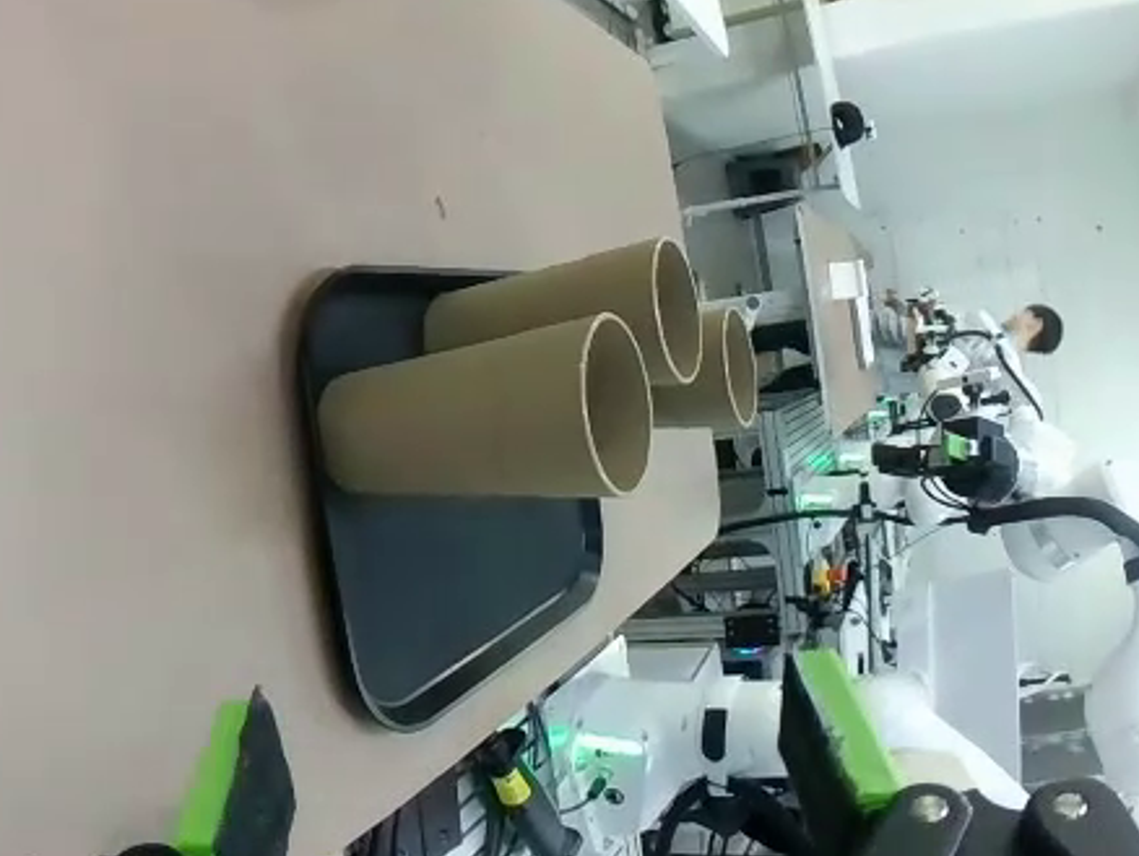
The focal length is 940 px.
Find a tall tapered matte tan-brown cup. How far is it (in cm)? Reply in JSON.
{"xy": [539, 409], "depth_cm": 41.1}
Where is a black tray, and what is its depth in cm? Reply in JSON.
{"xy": [448, 584], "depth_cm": 57.5}
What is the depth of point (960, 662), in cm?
234.3
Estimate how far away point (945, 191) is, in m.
5.178
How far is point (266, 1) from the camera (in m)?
0.486
